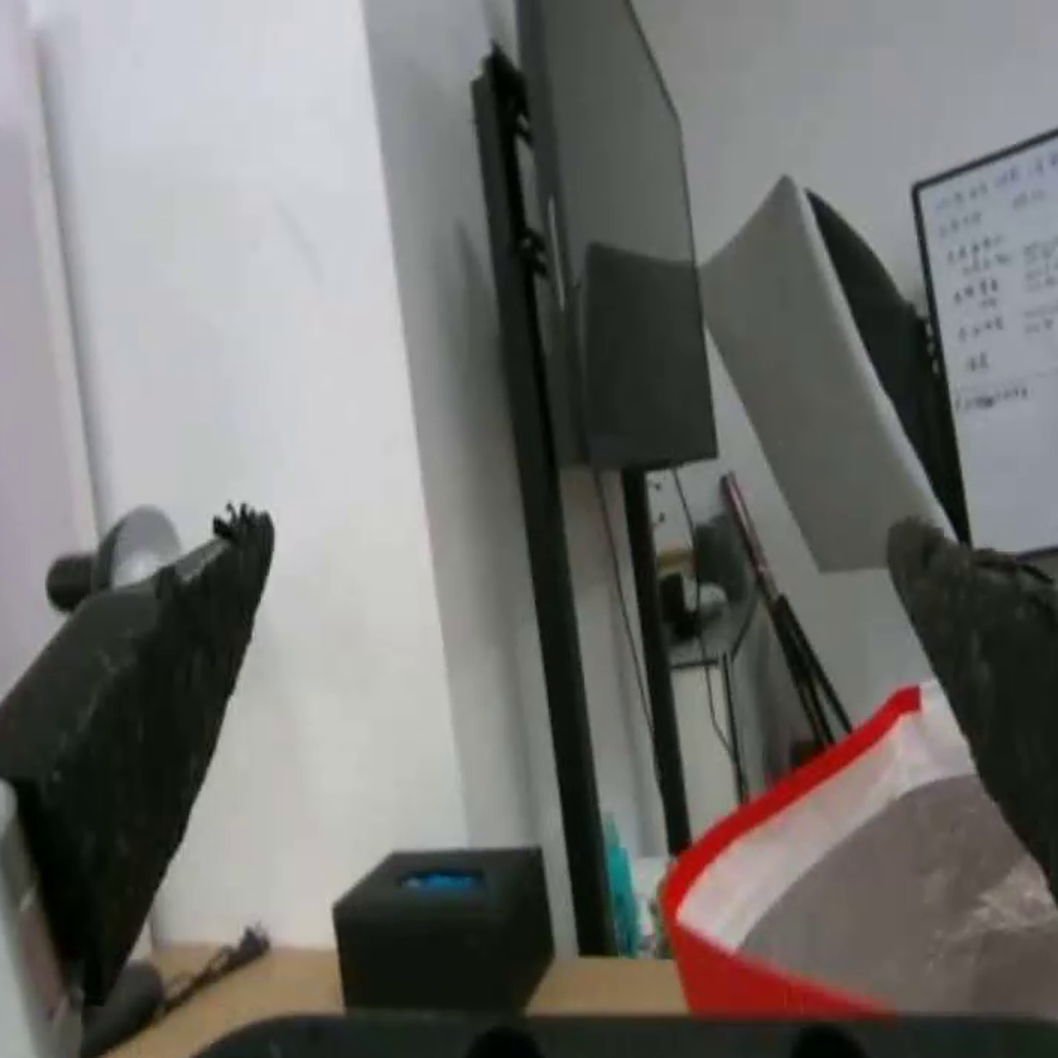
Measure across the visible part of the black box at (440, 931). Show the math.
Real size ~ 22.7 cm
Edge pixels: (336, 933), (550, 929)
Size in the image = sqrt((550 - 336)**2 + (933 - 929)**2) = 214 px
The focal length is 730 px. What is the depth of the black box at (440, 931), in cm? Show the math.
Distance from the camera = focal length * real size / size in the image = 730 * 22.7 / 214 = 77.4 cm
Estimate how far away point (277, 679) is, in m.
0.956
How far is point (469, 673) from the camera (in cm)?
90.5
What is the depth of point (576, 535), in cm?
130.7
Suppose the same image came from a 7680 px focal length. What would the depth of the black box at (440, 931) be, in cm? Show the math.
Distance from the camera = focal length * real size / size in the image = 7680 * 22.7 / 214 = 814.7 cm
